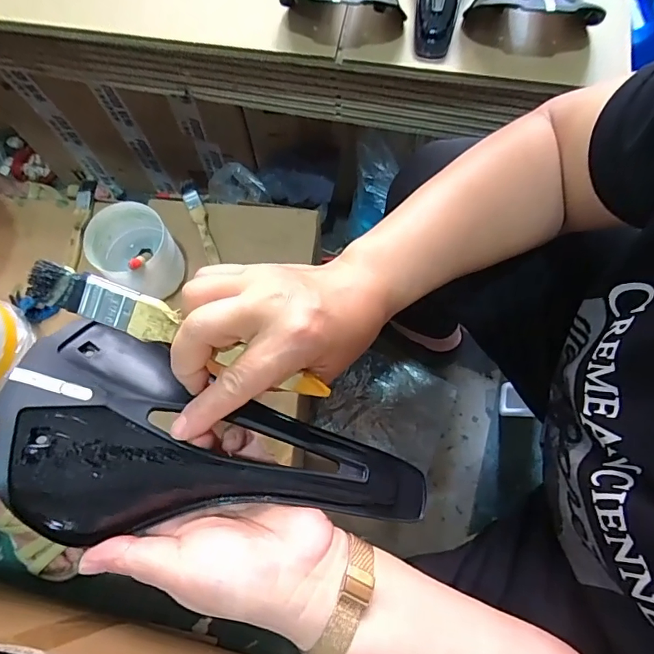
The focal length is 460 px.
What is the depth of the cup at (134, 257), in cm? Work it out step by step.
Edges: (83, 254), (183, 254)
Real size ~ 12.6 cm
Size in the image = 183 - 83 = 100 px
Depth = focal length * real size / size in the image = 460 * 12.6 / 100 = 58.0 cm
